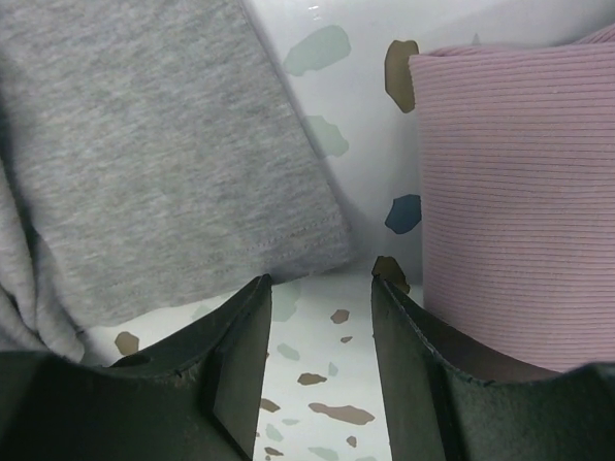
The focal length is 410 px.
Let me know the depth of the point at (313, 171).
140 mm.
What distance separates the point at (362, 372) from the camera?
179 mm.
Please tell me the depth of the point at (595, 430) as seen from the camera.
31 mm.
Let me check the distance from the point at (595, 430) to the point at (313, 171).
116 mm.
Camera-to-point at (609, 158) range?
86 mm.
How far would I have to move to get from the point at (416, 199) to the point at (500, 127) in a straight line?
47 mm.
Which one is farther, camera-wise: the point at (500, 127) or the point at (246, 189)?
The point at (246, 189).
